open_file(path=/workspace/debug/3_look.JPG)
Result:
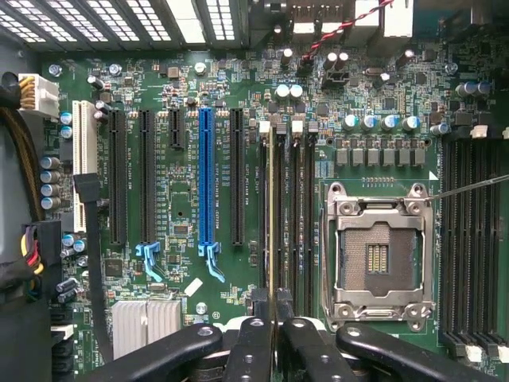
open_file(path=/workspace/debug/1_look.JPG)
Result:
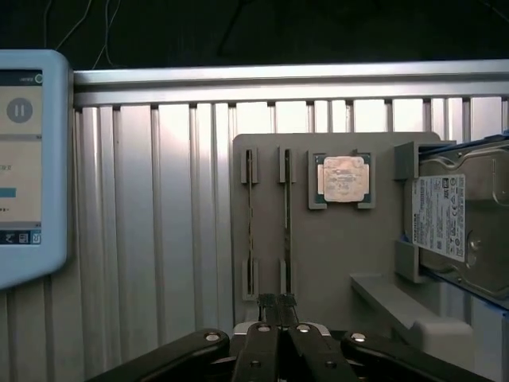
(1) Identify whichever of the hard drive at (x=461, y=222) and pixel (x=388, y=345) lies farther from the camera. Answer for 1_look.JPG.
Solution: the hard drive at (x=461, y=222)
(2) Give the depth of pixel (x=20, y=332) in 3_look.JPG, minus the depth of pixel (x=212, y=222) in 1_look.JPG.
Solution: -148 mm
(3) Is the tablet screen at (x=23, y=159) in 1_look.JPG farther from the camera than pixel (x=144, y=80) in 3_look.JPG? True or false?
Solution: true
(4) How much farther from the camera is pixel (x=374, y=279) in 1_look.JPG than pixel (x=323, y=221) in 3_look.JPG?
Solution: 86 mm
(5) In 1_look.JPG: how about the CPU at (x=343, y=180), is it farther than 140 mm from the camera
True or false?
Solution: true
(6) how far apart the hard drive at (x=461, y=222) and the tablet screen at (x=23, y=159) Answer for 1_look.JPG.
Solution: 372 mm
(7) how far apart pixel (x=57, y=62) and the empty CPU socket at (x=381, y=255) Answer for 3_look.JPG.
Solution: 262 mm
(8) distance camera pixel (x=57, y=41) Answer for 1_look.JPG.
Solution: 1185 mm
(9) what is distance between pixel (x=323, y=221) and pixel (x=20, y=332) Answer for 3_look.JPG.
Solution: 192 mm
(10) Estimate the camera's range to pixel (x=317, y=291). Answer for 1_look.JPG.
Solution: 313 mm
